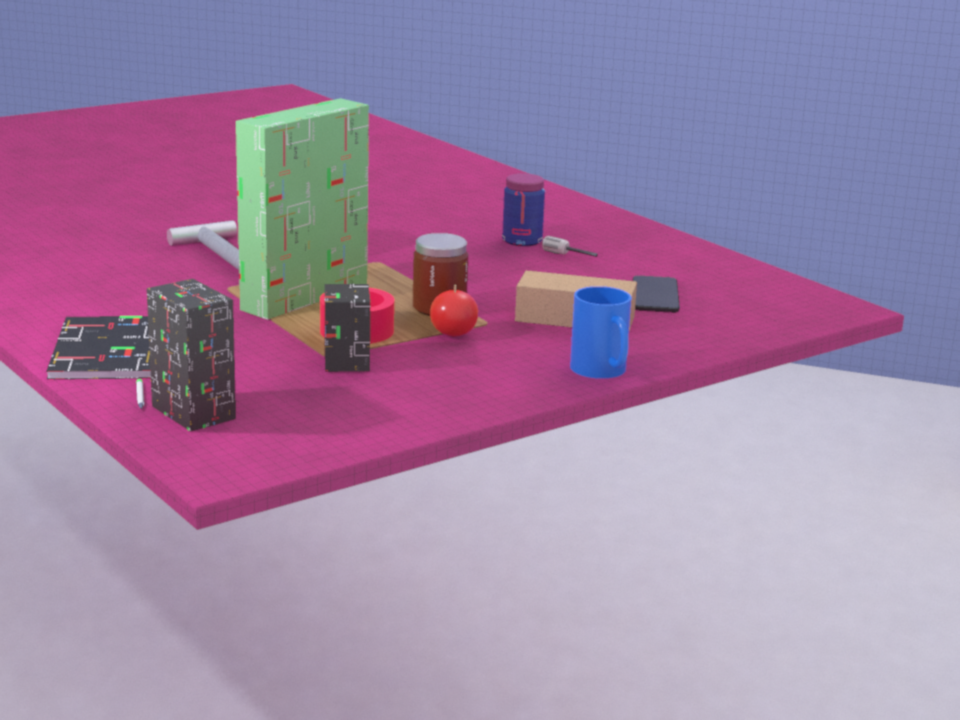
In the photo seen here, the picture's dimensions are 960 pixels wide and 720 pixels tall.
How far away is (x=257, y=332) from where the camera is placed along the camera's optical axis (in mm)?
2230

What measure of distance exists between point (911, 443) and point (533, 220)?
184.7cm

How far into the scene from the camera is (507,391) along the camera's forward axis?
206.5cm

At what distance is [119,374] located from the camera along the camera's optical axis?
2.059 meters

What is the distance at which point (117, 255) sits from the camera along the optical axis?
8.271 feet

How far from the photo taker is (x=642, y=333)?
227.9 cm

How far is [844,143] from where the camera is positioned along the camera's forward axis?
4.318m

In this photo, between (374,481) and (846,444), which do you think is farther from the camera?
(846,444)

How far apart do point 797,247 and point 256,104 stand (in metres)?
1.687

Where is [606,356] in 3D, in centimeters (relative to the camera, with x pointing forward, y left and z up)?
(210.6, -16.7, 0.5)

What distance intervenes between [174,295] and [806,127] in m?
2.793

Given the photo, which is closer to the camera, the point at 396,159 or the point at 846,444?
the point at 396,159

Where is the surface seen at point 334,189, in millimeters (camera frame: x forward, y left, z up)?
(2309, 211, 247)

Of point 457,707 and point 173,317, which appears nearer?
point 173,317

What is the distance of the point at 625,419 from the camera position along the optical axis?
4.170 m

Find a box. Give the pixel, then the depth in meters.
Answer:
(347, 327), 2.078 meters

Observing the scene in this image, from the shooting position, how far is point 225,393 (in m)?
1.931

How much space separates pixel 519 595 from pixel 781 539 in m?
0.659
